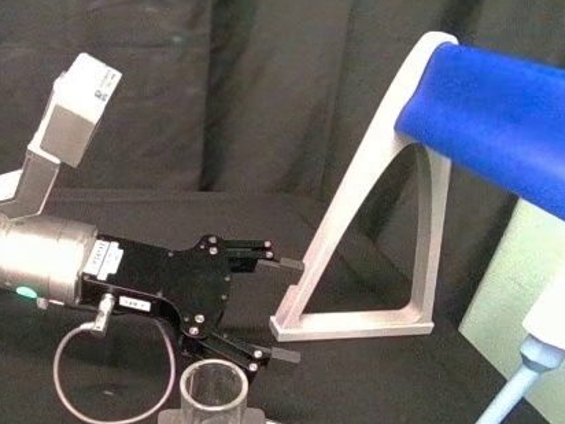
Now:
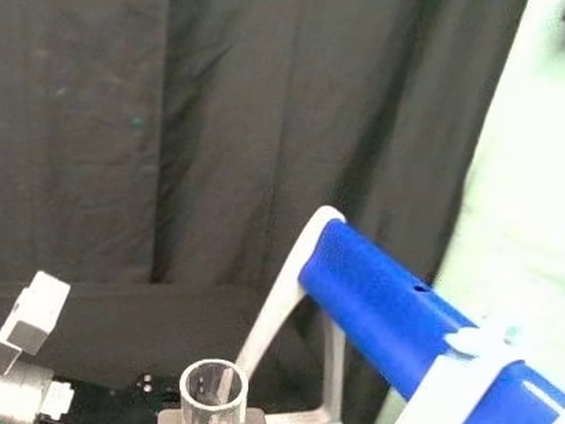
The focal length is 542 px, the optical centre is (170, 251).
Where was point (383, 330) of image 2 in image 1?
[532, 149]
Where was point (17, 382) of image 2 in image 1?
[53, 235]
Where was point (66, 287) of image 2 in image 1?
[116, 75]
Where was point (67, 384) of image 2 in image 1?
[116, 244]
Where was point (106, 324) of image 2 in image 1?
[152, 226]
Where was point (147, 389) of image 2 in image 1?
[212, 251]
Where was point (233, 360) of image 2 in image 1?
[298, 262]
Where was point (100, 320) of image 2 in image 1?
[146, 223]
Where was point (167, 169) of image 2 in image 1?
[219, 53]
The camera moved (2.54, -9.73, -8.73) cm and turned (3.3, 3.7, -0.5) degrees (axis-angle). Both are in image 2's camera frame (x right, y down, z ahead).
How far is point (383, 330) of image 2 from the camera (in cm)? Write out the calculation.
In image 1: (532, 149)
Lens distortion: small
Without the rotation = (532, 149) rotated by (-3.3, -3.7, 0.5) degrees = (481, 187)
Parallax in y = 187 - 330 = -143 px
Pixels from centre = 187 - 251 = -64 px
Depth = (focal length * move down - pixels from centre * move ahead) / parallax = (542 * (-9.73) - (-64) * (-8.73)) / (-143) = (-5273.66 - 558.72) / (-143) = -5832.38 / (-143) = 40.8 cm
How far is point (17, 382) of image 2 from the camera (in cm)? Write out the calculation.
In image 1: (53, 235)
Lens distortion: small
Without the rotation = (53, 235) rotated by (-3.3, -3.7, 0.5) degrees = (16, 265)
Parallax in y = 265 - 382 = -117 px
Pixels from centre = 265 - 251 = 14 px
Depth = (focal length * move down - pixels from centre * move ahead) / parallax = (542 * (-9.73) - 14 * (-8.73)) / (-117) = (-5273.66 - (-122.22)) / (-117) = -5151.44 / (-117) = 44.0 cm
